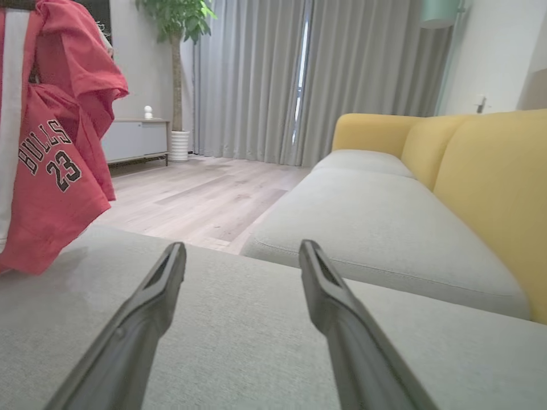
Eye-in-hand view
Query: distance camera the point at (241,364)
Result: 0.240 meters.
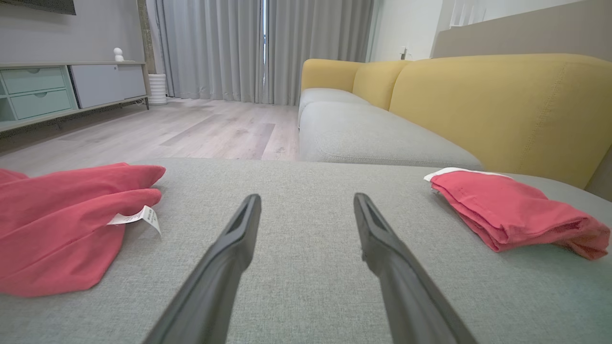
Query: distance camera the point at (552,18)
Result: 0.858 meters.
